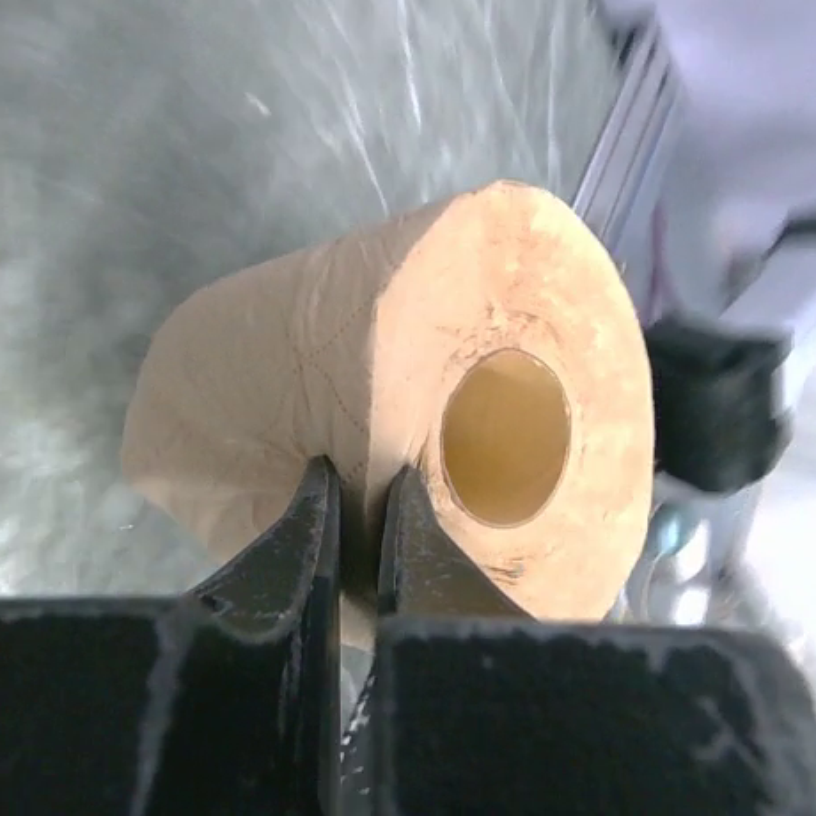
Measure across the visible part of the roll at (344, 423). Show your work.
Physical span ≈ 15.7 cm
Opposite edges: (122, 449), (649, 388)
Apparent span = √((649 − 122)² + (449 − 388)²) = 531 px
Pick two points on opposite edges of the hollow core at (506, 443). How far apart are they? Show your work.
Physical span ≈ 4.1 cm
Opposite edges: (506, 350), (506, 525)
Apparent span = 525 − 350 = 175 px
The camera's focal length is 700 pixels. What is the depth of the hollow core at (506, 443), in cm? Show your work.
Depth = focal length × physical span / apparent span = 700 × 4.1 / 175 = 16.4 cm
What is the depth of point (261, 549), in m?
0.095
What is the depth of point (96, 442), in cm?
24.6
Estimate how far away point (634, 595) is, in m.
0.620
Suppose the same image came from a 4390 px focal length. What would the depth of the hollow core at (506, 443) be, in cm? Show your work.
Depth = focal length × physical span / apparent span = 4390 × 4.1 / 175 = 102.9 cm
